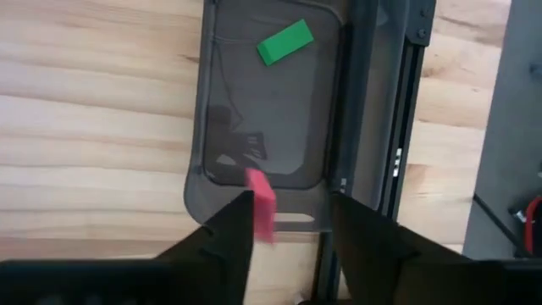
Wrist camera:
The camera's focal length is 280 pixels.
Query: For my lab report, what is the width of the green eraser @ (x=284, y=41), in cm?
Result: 2.1 cm
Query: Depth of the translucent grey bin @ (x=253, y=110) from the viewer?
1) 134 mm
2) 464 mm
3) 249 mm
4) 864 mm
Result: 3
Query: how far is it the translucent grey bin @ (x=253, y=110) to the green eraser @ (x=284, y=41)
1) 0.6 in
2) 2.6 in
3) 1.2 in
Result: 2
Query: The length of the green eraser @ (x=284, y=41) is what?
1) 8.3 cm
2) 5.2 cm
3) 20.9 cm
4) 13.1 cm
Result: 2
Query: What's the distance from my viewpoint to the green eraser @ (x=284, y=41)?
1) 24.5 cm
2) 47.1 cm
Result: 1
